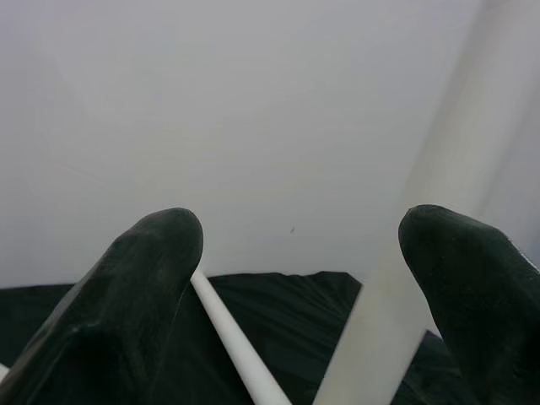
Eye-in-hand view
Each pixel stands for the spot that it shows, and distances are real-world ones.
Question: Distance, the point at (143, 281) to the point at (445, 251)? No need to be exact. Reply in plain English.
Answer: 3 inches or so.

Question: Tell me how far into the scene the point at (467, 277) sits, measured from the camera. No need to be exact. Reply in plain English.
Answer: I'd say 3 inches.

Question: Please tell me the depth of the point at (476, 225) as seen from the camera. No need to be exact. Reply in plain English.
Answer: Its depth is about 3 inches.

